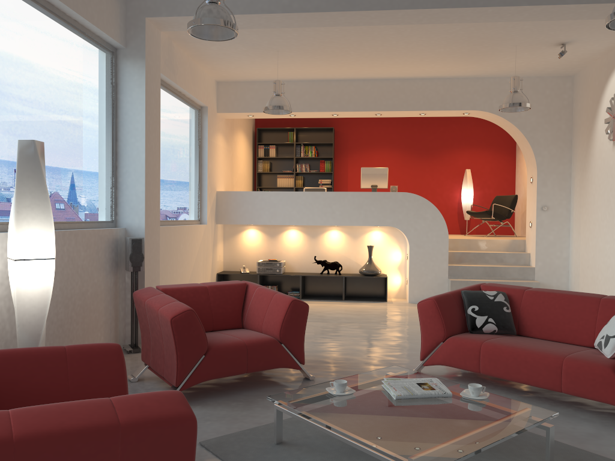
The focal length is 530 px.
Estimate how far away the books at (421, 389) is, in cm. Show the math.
Endpoints: (383, 388), (448, 388)
Physical span ≈ 38.5 cm
Apparent span = 448 - 383 = 65 px
Distance from the camera = focal length × physical span / apparent span = 530 × 38.5 / 65 = 313.9 cm
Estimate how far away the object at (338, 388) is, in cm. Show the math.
Endpoints: (326, 390), (354, 390)
Physical span ≈ 16.6 cm
Apparent span = 354 - 326 = 28 px
Distance from the camera = focal length × physical span / apparent span = 530 × 16.6 / 28 = 314.2 cm
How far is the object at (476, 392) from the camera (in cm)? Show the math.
Endpoints: (460, 392), (488, 396)
Physical span ≈ 16.4 cm
Apparent span = √((488 - 460)² + (396 - 392)²) = 28 px
Distance from the camera = focal length × physical span / apparent span = 530 × 16.4 / 28 = 310.4 cm
